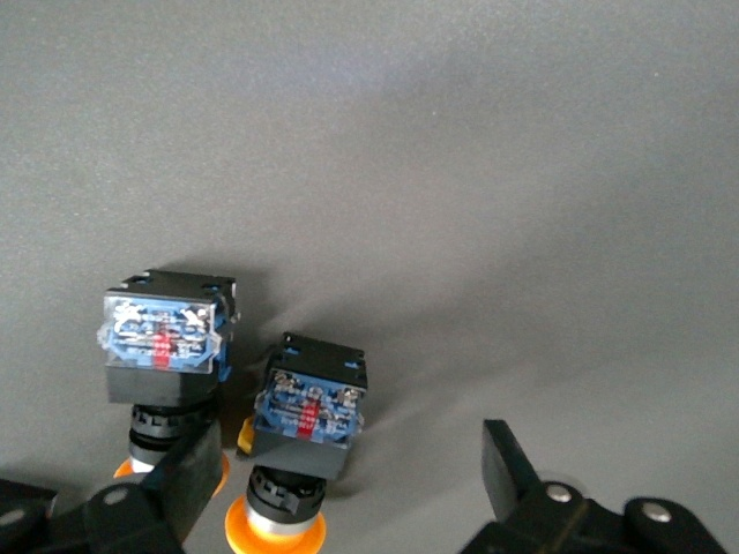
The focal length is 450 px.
the point at column 382, row 423 depth:
18.7 centimetres
distance camera to the point at column 643, row 396:
19.1 centimetres
the point at column 208, row 372 distance to camera:
14.6 centimetres
the point at column 702, row 324 depth (from camera):
18.3 centimetres
lens-to-point at column 489, row 240 distance:
16.6 centimetres
depth at the point at column 540, row 35:
14.6 centimetres
